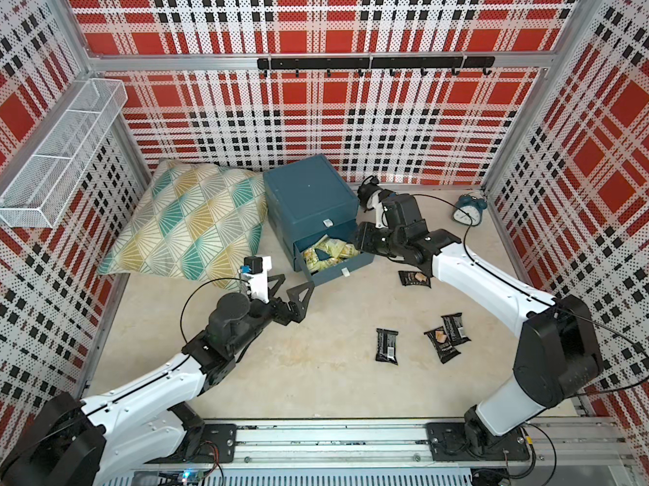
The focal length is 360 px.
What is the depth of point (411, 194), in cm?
126.0
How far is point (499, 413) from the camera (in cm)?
59.8
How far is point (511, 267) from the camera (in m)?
1.036
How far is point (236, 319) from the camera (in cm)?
59.6
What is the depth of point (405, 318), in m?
0.930
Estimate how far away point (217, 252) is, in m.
0.912
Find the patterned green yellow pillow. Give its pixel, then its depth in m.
(204, 222), 0.946 m
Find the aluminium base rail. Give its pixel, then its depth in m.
(556, 457), 0.684 m
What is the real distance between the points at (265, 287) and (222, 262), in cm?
24.4
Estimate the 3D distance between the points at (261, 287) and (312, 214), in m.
0.256
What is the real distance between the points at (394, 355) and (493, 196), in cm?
73.2
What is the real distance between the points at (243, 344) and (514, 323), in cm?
44.6
